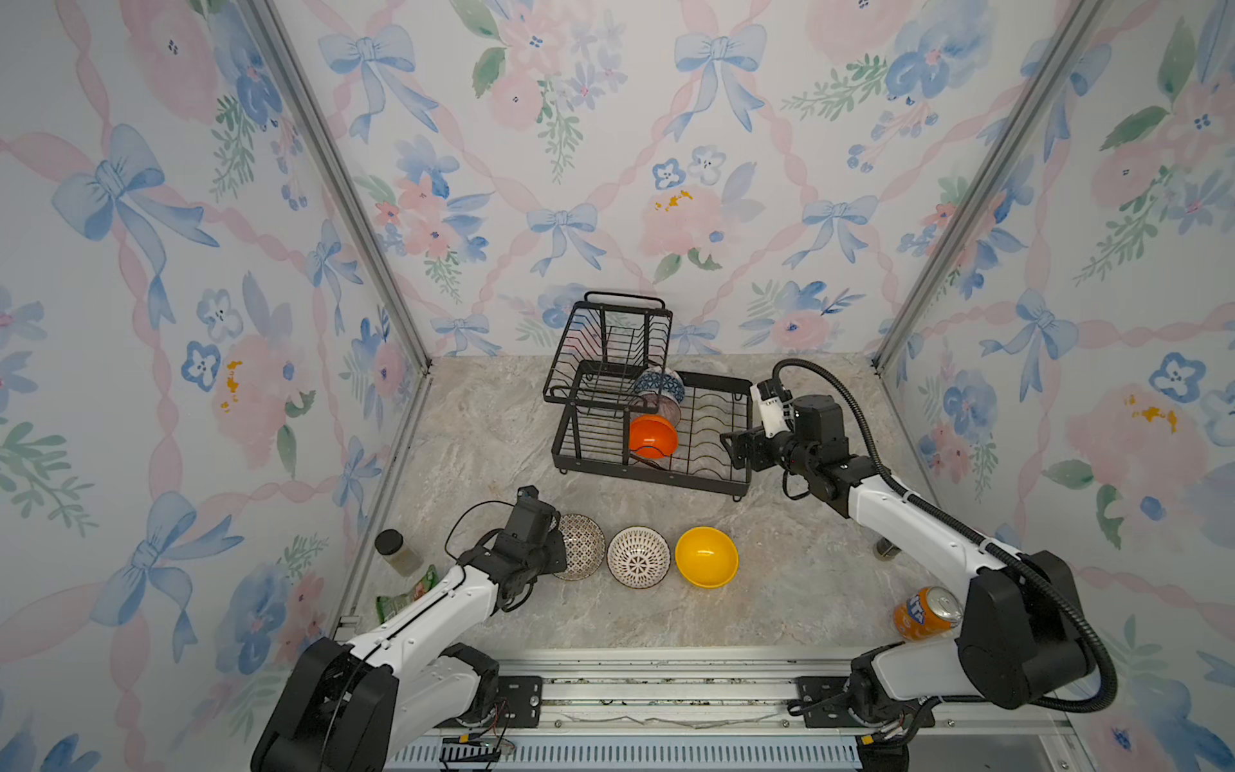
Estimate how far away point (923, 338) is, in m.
1.108
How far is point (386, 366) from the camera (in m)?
1.102
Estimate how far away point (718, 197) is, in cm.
94.5
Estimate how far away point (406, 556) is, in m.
0.840
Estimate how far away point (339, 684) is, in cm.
45.8
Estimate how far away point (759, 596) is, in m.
0.863
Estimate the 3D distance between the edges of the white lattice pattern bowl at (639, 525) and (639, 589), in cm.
11.2
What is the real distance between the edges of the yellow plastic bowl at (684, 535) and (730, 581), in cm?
11.0
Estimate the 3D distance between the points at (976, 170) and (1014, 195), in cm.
8.6
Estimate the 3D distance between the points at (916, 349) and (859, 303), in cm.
17.5
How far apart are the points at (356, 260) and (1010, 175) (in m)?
1.255
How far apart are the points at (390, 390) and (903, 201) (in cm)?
116.8
